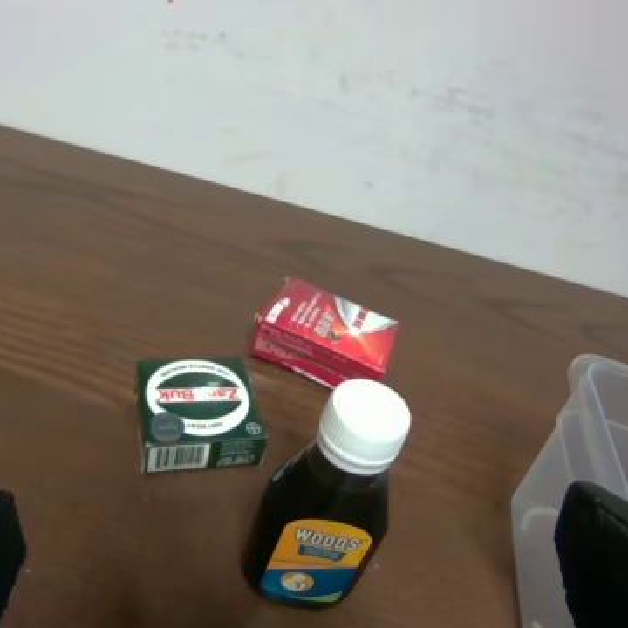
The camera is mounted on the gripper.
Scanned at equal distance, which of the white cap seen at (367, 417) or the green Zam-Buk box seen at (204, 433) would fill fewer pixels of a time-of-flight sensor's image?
the white cap
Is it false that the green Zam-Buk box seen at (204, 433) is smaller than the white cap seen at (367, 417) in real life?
yes
